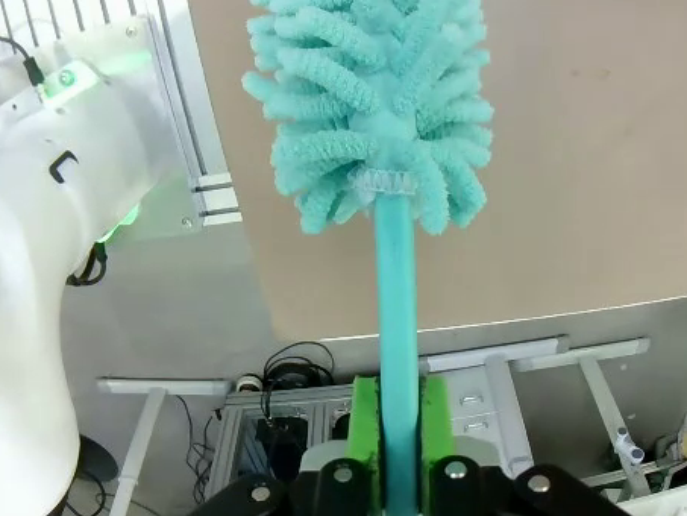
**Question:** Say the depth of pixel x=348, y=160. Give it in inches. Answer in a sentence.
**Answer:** The z-distance from the camera to pixel x=348, y=160 is 4.9 in.

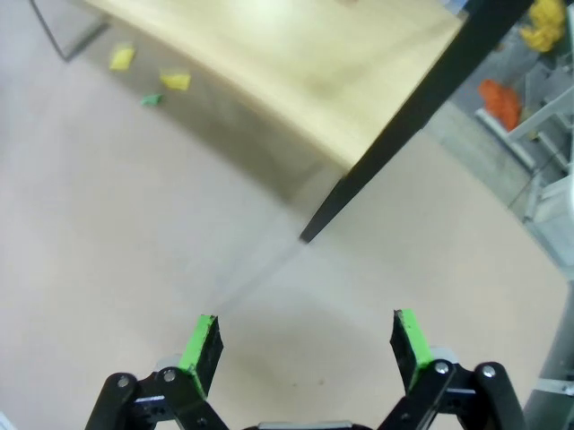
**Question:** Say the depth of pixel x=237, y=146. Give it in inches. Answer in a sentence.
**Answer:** The z-distance from the camera to pixel x=237, y=146 is 13.1 in.

